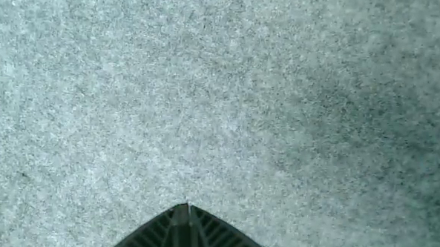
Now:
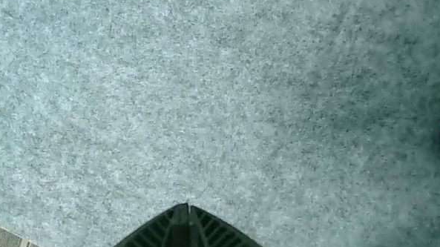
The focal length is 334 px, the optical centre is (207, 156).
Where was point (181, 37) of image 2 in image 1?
[242, 152]
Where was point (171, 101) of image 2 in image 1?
[220, 204]
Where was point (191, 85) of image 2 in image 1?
[242, 195]
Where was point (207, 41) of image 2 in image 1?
[265, 162]
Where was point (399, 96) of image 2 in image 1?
[420, 246]
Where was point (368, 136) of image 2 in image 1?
out of view
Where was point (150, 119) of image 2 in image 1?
hidden
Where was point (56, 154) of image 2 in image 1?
[97, 227]
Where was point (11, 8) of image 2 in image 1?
[85, 86]
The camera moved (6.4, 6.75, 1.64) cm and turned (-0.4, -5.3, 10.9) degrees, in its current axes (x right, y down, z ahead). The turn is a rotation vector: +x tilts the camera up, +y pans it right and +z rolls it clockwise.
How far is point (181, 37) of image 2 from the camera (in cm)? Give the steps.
Same point in image 1: (242, 152)
Lens distortion: small
With the camera's turn undone = (242, 152) rotated by (0.4, 5.3, -10.9) degrees = (272, 140)
Disparity in y = 140 - 37 = 103 px
Pixels from centre = 140 - 156 = -16 px
Depth = (focal length × move down - pixels from centre × move ahead) / disparity = (334 × 6.75 - (-16) × 1.64) / 103 = (2254.5 - (-26.24)) / 103 = 2280.74 / 103 = 22.1 cm
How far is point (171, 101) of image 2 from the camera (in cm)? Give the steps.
Same point in image 1: (220, 204)
Lens distortion: small
With the camera's turn undone = (220, 204) rotated by (0.4, 5.3, -10.9) degrees = (260, 196)
Disparity in y = 196 - 101 = 95 px
Pixels from centre = 196 - 156 = 40 px
Depth = (focal length × move down - pixels from centre × move ahead) / disparity = (334 × 6.75 - 40 × 1.64) / 95 = (2254.5 - 65.6) / 95 = 2188.9 / 95 = 23.0 cm
